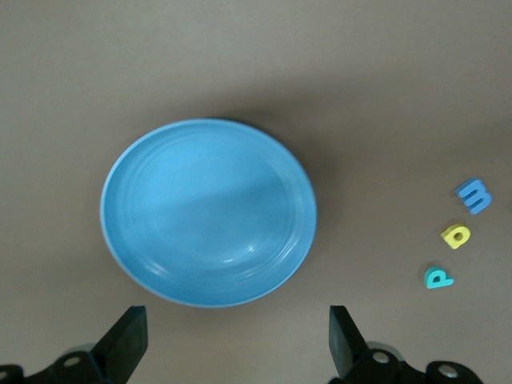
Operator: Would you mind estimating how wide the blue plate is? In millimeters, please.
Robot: 194 millimeters
